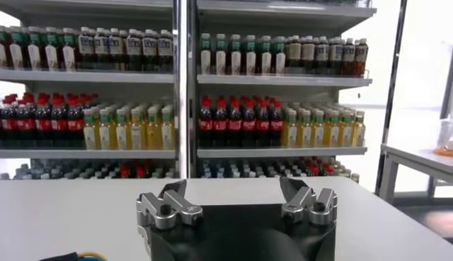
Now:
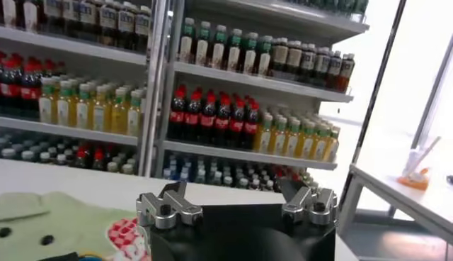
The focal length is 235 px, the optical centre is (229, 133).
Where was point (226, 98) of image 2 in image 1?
[249, 101]
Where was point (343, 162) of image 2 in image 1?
[373, 145]
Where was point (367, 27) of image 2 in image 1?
[374, 10]
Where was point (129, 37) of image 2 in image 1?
[154, 60]
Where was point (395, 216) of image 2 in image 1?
[435, 195]
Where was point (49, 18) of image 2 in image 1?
[84, 56]
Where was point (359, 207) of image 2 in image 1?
[396, 188]
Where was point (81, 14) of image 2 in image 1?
[110, 47]
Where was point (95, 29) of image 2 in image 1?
[124, 58]
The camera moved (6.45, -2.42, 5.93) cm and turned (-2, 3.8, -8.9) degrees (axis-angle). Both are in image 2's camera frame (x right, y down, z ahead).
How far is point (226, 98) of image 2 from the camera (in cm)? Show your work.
Same point in image 1: (249, 101)
Lens distortion: small
Corrected for the turn = (249, 101) rotated by (2, -3.8, 8.9) degrees = (239, 95)
Parallax in x = 239 − 226 = 13 px
Pixels from centre = 239 − 229 = 10 px
Depth = (focal length × move right − pixels from centre × move ahead) / parallax = (235 × 6.45 − 10 × 5.93) / 13 = (1515.75 − 59.3) / 13 = 1456.45 / 13 = 112.0 cm
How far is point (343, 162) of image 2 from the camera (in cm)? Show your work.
Same point in image 1: (373, 145)
Lens distortion: small
Corrected for the turn = (373, 145) rotated by (2, -3.8, 8.9) degrees = (349, 157)
Parallax in x = 349 − 343 = 6 px, too small to triangulate
Depth ≈ 184.1 cm
